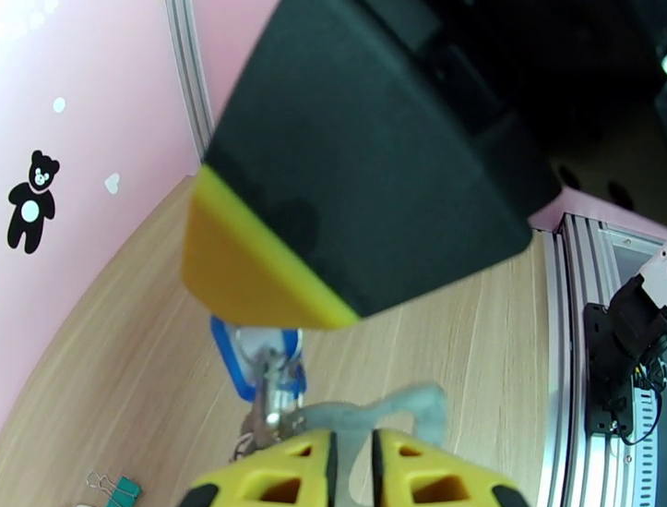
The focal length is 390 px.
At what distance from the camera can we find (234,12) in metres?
0.563

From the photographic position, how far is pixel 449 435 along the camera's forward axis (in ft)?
1.160

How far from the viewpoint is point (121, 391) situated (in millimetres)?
415

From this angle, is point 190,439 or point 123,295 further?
point 123,295

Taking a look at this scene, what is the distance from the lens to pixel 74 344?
0.470m

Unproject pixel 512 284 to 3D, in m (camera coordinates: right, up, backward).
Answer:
(0.245, -0.043, -0.489)

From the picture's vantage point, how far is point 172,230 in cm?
63.5

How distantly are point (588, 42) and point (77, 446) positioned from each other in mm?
554

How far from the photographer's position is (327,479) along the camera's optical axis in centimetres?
6.8

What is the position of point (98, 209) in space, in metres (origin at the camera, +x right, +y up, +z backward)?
(-0.402, 0.074, -0.559)

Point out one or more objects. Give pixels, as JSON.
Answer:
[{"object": "keyring", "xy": [409, 401]}]

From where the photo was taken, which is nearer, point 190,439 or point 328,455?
point 328,455

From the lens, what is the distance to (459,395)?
38.6cm

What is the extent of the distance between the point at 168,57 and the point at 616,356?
2.811ft

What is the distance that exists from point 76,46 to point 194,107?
1.044ft

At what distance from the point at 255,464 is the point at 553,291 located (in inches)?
20.36

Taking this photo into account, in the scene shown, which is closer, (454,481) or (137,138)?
(454,481)

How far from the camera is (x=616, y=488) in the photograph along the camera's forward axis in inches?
10.48
